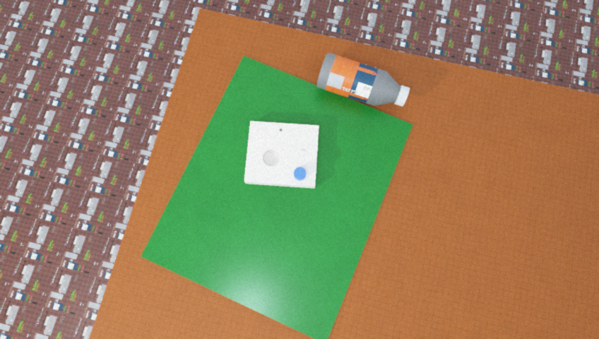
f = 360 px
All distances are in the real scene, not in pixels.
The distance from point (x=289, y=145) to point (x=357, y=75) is 147 mm.
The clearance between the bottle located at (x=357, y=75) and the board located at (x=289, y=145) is 59 mm.
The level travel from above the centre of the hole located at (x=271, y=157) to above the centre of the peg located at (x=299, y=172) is 52 mm.
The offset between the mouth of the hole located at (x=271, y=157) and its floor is 10 mm.
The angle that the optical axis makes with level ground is 79°.
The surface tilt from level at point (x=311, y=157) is 0°.
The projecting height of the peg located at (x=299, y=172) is 15 mm.
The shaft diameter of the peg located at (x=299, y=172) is 19 mm.
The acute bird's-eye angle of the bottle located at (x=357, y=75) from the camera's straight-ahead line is 68°.
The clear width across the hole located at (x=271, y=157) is 26 mm.
